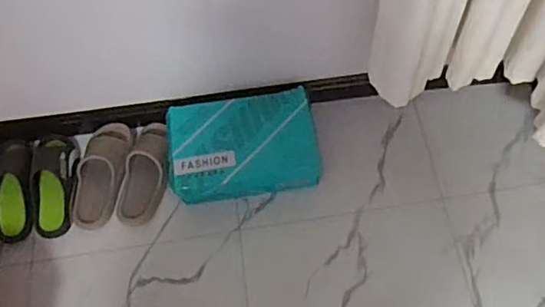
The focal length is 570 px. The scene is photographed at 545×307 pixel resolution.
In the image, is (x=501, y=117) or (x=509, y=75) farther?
(x=501, y=117)

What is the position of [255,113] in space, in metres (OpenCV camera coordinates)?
(-0.041, -0.096, 1.345)

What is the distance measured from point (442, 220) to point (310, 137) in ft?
1.194

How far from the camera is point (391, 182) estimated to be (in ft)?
4.518

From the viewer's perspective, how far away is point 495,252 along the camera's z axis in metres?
1.284

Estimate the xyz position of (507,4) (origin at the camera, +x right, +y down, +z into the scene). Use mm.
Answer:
(402, -254, 969)

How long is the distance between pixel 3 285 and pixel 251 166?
61.7cm

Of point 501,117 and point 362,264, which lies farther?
point 501,117

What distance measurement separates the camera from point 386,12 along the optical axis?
1.023m

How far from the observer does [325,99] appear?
4.788 ft

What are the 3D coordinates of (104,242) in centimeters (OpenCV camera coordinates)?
(-39.5, 21.0, 133.0)

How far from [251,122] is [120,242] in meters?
0.419

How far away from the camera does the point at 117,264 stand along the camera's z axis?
1.291 m

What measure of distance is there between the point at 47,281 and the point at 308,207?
2.045ft

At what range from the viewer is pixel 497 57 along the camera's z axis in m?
1.128

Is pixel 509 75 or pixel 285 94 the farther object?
pixel 285 94

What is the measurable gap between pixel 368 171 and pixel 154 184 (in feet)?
1.703

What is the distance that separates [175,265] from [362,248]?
0.430 m

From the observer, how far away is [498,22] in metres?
1.016

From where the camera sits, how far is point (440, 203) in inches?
53.00

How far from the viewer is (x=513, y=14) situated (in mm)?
1014
